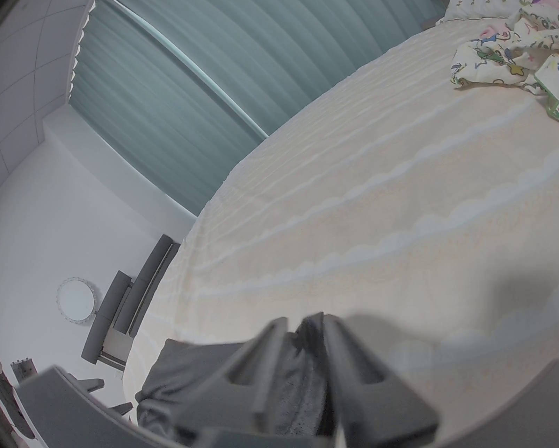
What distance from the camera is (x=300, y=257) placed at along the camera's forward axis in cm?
18.1

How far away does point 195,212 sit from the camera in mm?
2329

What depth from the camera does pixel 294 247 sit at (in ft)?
0.66

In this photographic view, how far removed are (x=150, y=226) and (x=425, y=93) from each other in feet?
8.36

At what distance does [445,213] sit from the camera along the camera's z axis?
0.09 m

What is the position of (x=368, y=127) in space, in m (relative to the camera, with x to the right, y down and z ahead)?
(0.138, -0.154, 0.245)

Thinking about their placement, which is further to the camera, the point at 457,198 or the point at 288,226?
the point at 288,226

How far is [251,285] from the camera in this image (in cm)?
21.6

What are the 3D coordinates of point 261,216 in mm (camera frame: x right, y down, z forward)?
(-32, -13, 324)

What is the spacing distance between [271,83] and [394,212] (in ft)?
4.62

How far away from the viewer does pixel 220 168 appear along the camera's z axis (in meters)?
1.76

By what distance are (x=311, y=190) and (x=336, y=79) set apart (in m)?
1.24

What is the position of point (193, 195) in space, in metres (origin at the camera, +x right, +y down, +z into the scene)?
(-1.043, -0.344, 2.099)

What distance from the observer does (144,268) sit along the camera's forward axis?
1739 mm

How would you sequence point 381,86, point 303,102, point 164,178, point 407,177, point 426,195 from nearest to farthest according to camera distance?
point 426,195 → point 407,177 → point 381,86 → point 303,102 → point 164,178

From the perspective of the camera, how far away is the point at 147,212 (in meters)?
1.93

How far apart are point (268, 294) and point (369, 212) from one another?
12.9 cm

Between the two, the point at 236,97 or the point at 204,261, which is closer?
the point at 204,261

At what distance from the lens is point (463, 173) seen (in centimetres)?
9.3

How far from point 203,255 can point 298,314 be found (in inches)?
15.20

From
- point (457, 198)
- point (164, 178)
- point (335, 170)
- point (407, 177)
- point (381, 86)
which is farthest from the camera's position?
point (164, 178)

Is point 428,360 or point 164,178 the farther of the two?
point 164,178

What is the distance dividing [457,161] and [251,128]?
60.64 inches
